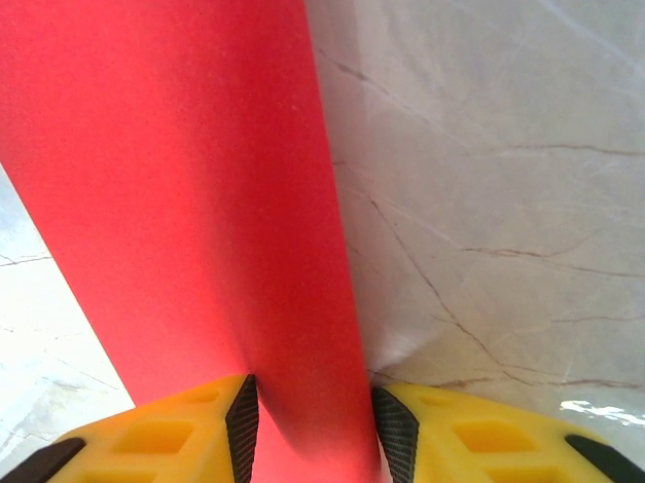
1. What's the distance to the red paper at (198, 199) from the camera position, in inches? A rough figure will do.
3
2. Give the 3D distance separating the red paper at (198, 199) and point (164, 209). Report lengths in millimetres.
11
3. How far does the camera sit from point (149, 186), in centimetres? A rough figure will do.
8
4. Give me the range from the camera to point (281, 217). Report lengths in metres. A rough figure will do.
0.07
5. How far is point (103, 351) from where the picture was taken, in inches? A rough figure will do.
5
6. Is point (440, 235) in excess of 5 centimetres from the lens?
Yes.
